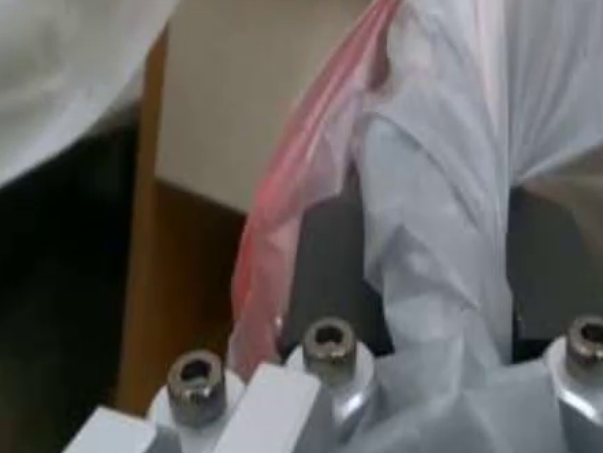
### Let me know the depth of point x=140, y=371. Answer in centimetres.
55.3 cm, roughly.

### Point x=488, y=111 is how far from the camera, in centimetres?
It's 11.1 cm away.

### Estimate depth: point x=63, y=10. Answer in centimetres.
Roughly 30.3 cm.

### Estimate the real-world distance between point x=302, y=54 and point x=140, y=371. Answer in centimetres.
My estimate is 25.2 cm.

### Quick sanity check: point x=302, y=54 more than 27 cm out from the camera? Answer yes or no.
Yes.

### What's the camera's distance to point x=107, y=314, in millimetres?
The depth is 770 mm.

